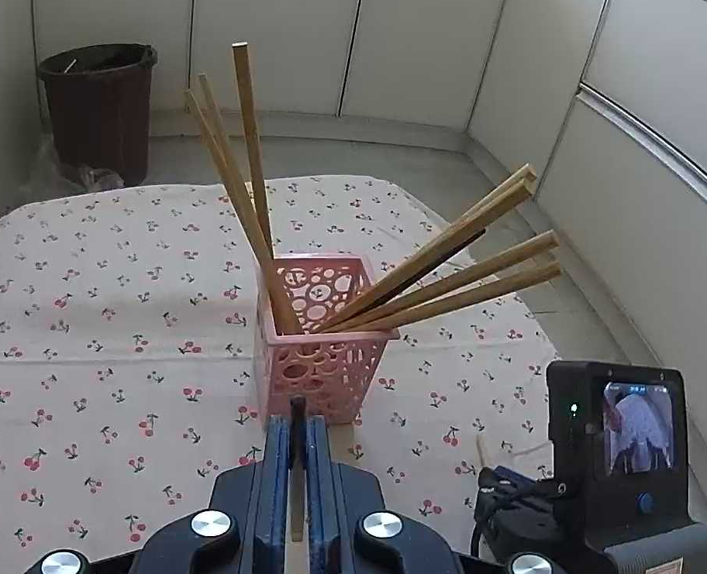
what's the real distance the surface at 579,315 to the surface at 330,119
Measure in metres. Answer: 0.816 m.
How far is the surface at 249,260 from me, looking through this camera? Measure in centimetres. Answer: 44.3 cm.
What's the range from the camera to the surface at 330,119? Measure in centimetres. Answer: 126.7 cm.
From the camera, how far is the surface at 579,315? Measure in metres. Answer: 0.958 m.
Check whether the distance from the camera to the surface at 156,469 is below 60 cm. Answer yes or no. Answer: Yes.
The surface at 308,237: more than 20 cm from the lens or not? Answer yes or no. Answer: Yes.
